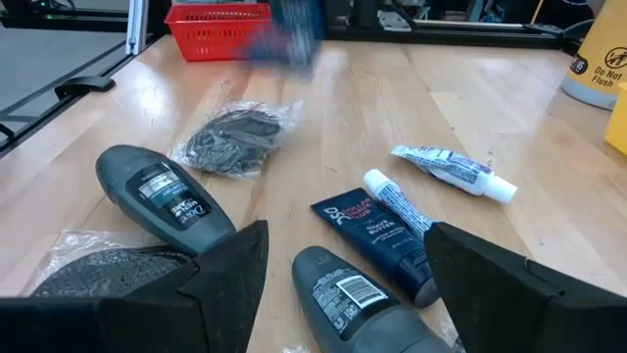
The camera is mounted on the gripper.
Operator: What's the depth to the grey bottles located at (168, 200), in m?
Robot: 0.19
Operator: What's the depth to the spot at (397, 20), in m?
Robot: 0.58
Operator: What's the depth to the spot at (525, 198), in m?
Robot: 0.26
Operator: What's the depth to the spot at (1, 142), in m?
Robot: 0.29
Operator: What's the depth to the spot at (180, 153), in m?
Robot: 0.29
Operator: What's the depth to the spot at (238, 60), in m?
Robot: 0.47
